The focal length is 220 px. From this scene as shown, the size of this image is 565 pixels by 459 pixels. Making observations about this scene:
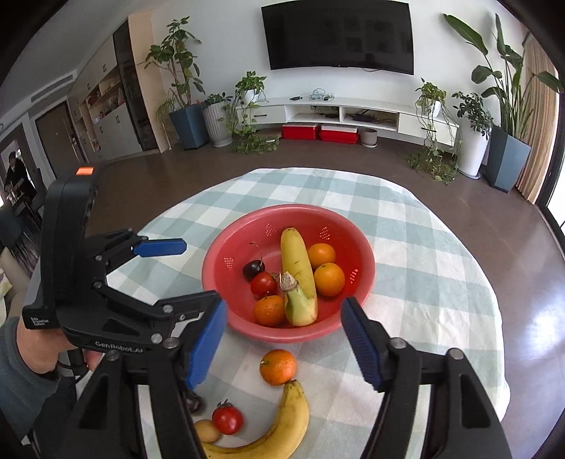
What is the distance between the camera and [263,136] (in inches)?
79.48

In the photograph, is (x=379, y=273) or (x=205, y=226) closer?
(x=379, y=273)

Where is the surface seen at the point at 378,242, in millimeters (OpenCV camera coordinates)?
(145, -4, 310)

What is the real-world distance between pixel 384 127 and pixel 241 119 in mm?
1333

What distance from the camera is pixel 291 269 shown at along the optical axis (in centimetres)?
25.1

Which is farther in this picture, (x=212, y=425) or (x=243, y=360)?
(x=243, y=360)

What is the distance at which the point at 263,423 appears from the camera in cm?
16.1

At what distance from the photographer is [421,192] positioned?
1.205m

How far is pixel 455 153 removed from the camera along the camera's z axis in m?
1.311

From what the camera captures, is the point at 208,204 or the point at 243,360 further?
the point at 208,204

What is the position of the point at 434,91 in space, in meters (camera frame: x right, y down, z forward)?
(1.173, -1.197, 1.043)

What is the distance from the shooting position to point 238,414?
0.155m

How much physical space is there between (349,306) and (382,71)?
7.122 ft

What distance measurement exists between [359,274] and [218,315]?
0.553 feet

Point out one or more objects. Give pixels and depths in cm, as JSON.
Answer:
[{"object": "desk", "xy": [424, 282], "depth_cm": 24.9}]

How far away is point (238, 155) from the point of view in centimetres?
188.0

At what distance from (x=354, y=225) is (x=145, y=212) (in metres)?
1.701

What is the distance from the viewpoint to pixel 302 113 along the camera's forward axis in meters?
1.879
